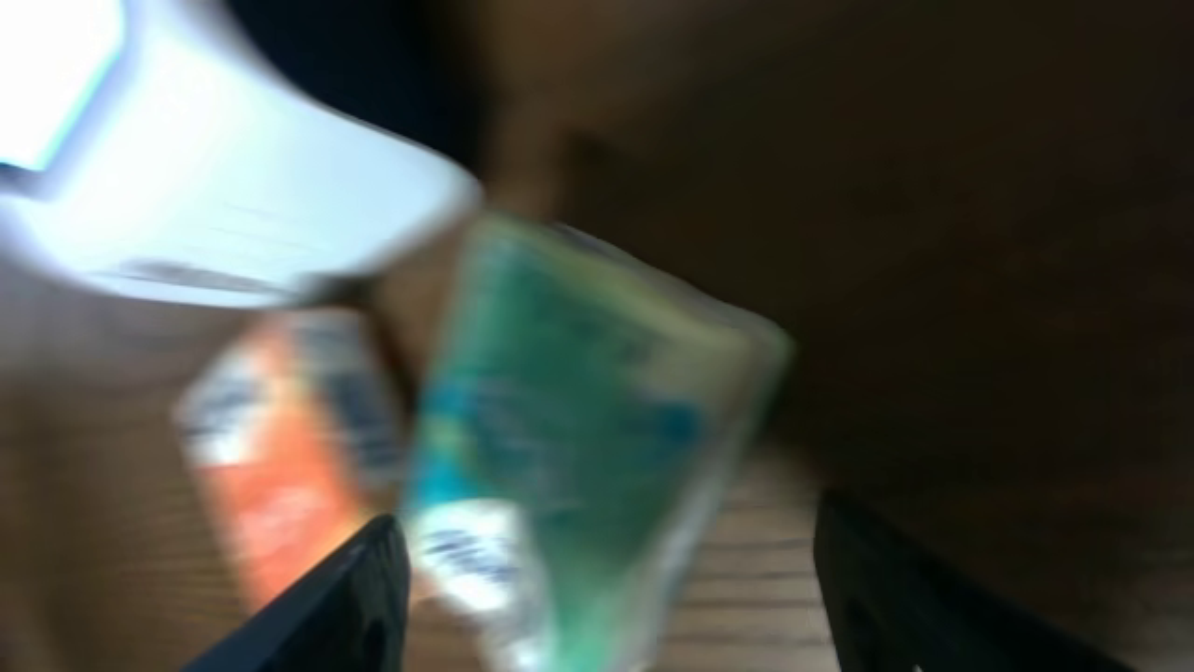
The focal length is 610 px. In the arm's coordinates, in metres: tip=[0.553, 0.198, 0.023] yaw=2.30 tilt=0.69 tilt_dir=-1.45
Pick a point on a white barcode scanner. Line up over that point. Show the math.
White barcode scanner: at (237, 137)
Spot straight below the gripper: (595, 552)
Offset right in the image ≈ -0.054 m
Offset up in the image ≈ 0.067 m
Image right, in the arm's axes = (cos(yaw), sin(yaw)) = (cos(2.30), sin(2.30)) = (-0.666, 0.746)
Image up, in the arm's axes = (-sin(yaw), cos(yaw)) = (-0.746, -0.666)
Move = offset right × image right + offset up × image up = -0.054 × (-0.666, 0.746) + 0.067 × (-0.746, -0.666) = (-0.014, -0.085) m
Goal = tip + move = (0.553, 0.198) + (-0.014, -0.085) = (0.539, 0.113) m
Length of the move = √((-0.014)² + (-0.085)²) = 0.086 m
Lined up to begin with (within 0.02 m)? 0.086 ≥ 0.02, so no
